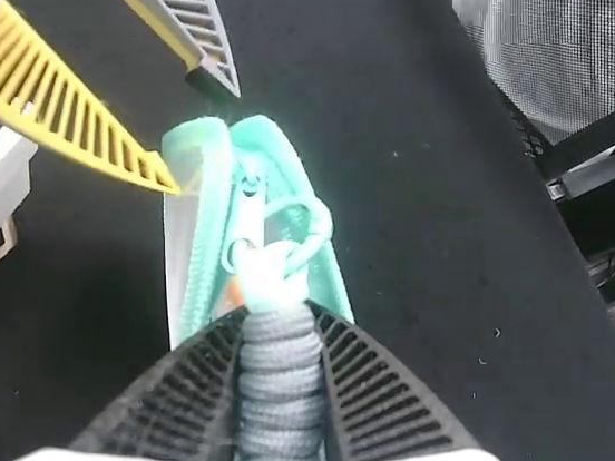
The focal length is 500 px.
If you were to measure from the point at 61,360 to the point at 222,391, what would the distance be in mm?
224

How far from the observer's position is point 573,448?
427 mm

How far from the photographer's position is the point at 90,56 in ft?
1.156

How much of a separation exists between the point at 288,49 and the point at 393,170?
0.139 m

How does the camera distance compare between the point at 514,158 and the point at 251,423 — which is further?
the point at 514,158

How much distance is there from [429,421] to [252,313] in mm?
49

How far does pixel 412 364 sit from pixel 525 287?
0.159 metres

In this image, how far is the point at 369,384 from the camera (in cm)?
9.8

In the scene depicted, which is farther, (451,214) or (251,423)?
(451,214)

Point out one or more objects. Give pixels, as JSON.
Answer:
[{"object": "grey zip cord", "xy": [279, 385]}]

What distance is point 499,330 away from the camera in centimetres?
43.6

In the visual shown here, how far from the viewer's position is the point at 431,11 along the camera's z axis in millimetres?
549

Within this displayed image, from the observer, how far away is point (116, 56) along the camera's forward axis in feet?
1.186

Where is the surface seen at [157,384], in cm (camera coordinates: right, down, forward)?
(-2.9, 3.0, 9.8)

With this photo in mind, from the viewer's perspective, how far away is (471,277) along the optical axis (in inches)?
17.39

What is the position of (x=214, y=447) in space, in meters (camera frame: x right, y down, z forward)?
(-0.016, 0.038, 0.088)

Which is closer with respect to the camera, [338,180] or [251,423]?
[251,423]

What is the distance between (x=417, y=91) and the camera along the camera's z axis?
1.620ft
